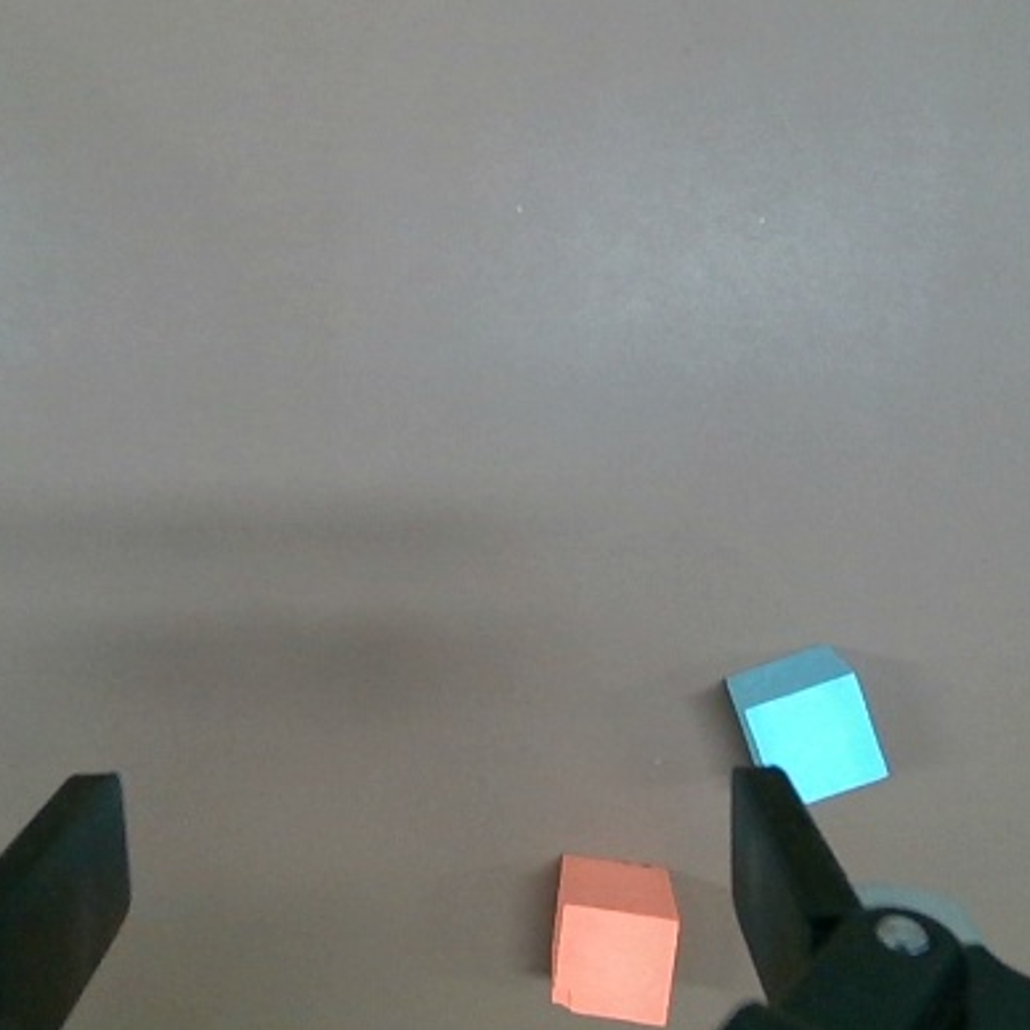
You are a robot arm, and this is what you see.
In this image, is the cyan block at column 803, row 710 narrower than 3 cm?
nope
